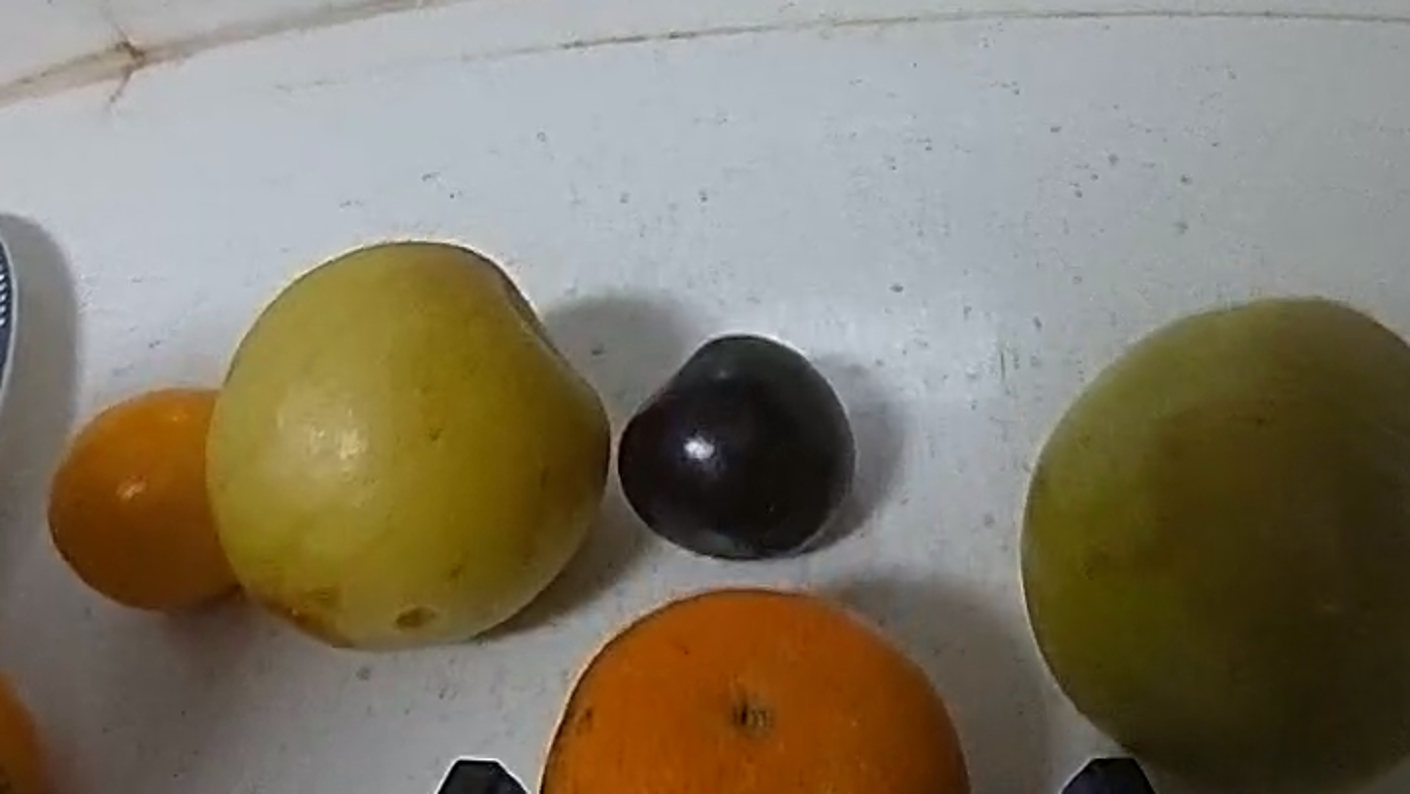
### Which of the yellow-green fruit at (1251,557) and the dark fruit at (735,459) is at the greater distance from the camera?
Out of the yellow-green fruit at (1251,557) and the dark fruit at (735,459), the one further from the camera is the dark fruit.

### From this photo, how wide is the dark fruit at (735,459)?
Side to side, the width of the dark fruit at (735,459) is about 2.5 centimetres.

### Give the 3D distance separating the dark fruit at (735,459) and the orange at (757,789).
The 3D distance between the dark fruit at (735,459) and the orange at (757,789) comes to 4.9 centimetres.

